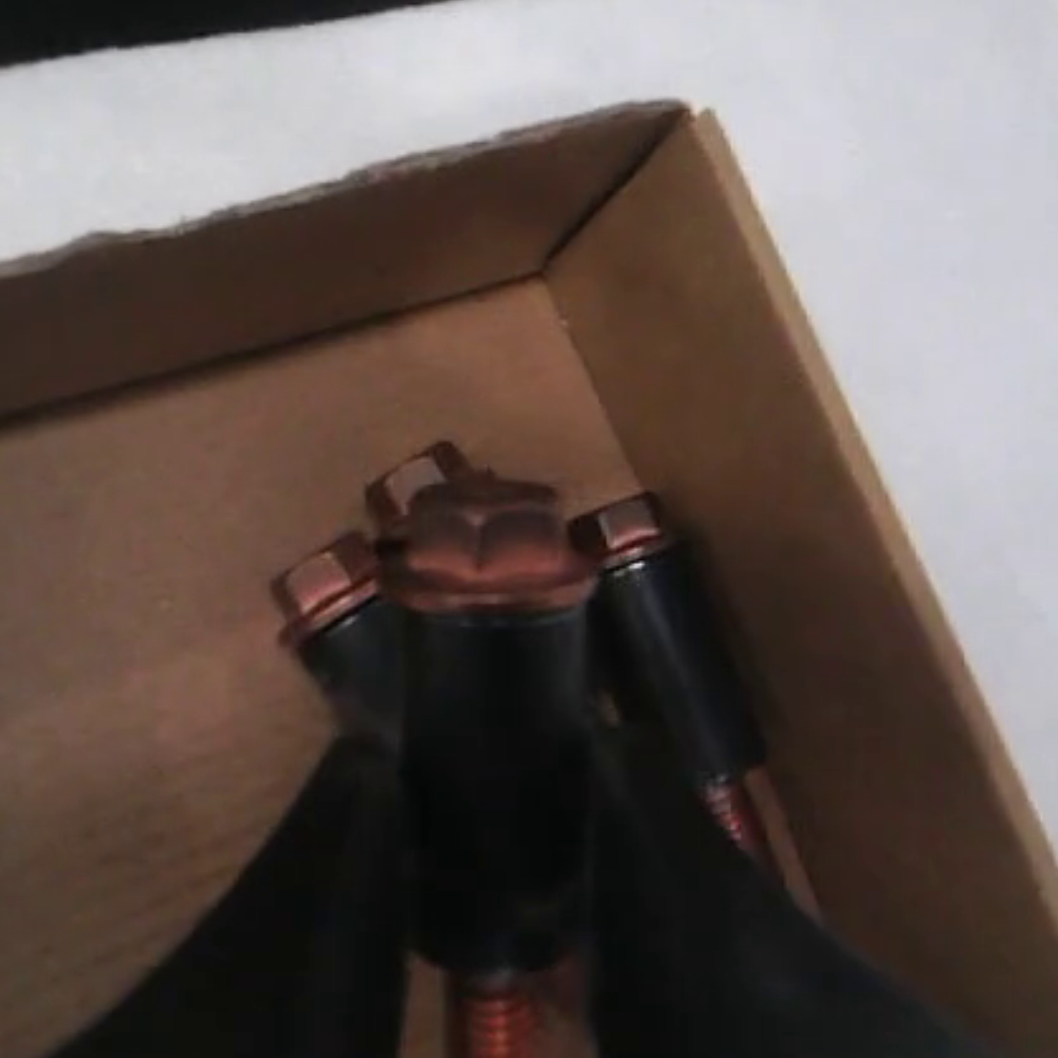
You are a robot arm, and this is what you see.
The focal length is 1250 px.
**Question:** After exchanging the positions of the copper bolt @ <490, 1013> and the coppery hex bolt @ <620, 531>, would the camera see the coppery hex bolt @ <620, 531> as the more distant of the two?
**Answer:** no

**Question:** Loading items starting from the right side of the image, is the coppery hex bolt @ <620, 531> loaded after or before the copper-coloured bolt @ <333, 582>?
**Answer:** before

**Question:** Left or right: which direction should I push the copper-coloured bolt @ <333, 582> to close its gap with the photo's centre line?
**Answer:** right

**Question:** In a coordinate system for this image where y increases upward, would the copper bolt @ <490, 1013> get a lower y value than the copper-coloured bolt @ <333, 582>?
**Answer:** yes

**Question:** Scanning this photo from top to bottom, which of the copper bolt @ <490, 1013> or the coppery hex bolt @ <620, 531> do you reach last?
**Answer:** the copper bolt

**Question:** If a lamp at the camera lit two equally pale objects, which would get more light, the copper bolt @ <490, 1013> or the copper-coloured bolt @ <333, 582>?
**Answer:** the copper bolt

